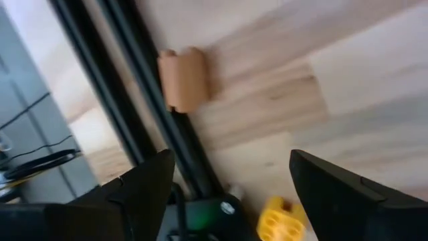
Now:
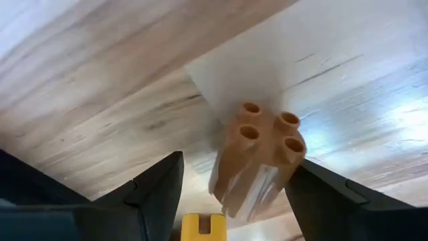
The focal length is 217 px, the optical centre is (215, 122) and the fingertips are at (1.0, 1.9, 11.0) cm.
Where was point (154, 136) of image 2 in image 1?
[273, 105]
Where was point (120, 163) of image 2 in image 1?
[247, 123]
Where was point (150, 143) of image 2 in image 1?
[269, 111]
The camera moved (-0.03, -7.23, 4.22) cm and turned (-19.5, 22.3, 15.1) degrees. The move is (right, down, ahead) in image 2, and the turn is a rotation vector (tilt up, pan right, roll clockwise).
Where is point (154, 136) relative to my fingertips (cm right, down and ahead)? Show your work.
Same point in image 1: (273, 105)
Lens distortion: small
Without the rotation = (273, 105) rotated by (19.5, -22.3, -15.1) degrees = (171, 22)
Parallax in y = 22 − 136 = -114 px
Pixels from centre = 22 − 122 = -100 px
Depth = (focal length × move down − pixels from centre × move ahead) ÷ parallax = (217 × (-7.23) − (-100) × 4.22) ÷ (-114) = (-1568.91 − (-422)) ÷ (-114) = -1146.91 ÷ (-114) = 10.1 cm
Right of the camera = (x − centre x) × depth ÷ focal length = (154 − 215) × 10.1 ÷ 217 = -2.8 cm
Down from the camera = (y − centre y) × depth ÷ focal length = (136 − 122) × 10.1 ÷ 217 = 0.7 cm
Offset = (right, down, depth) − fingertips = (-2.8, 0.7, 10.1) − (1.0, 1.9, 11.0) = (-3.8, -1.2, -0.9) cm
Is that point where the fingertips would close? maybe
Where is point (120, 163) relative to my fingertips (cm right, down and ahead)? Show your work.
Same point in image 1: (247, 123)
Lens distortion: small
Without the rotation = (247, 123) rotated by (19.5, -22.3, -15.1) degrees = (149, 48)
Parallax in y = 48 − 163 = -115 px
Pixels from centre = 48 − 122 = -74 px
Depth = (focal length × move down − pixels from centre × move ahead) ÷ parallax = (217 × (-7.23) − (-74) × 4.22) ÷ (-115) = (-1568.91 − (-312.28)) ÷ (-115) = -1256.63 ÷ (-115) = 10.9 cm
Right of the camera = (x − centre x) × depth ÷ focal length = (120 − 215) × 10.9 ÷ 217 = -4.8 cm
Down from the camera = (y − centre y) × depth ÷ focal length = (163 − 122) × 10.9 ÷ 217 = 2.1 cm
Offset = (right, down, depth) − fingertips = (-4.8, 2.1, 10.9) − (1.0, 1.9, 11.0) = (-5.8, 0.2, -0.1) cm
Is that point where the fingertips would close? no
